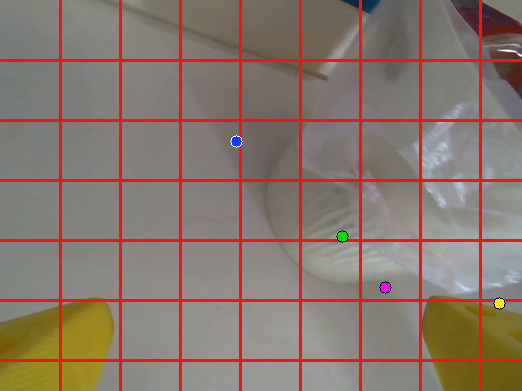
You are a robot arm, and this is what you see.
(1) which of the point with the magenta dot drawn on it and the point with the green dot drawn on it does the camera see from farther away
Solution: point with the magenta dot drawn on it
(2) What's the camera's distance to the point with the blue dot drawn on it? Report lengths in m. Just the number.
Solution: 0.462
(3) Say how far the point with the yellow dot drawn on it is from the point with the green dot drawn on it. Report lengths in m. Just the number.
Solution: 0.449
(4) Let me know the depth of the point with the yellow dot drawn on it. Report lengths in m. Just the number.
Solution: 0.565
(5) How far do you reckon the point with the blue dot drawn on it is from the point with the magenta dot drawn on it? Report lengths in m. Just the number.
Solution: 0.307
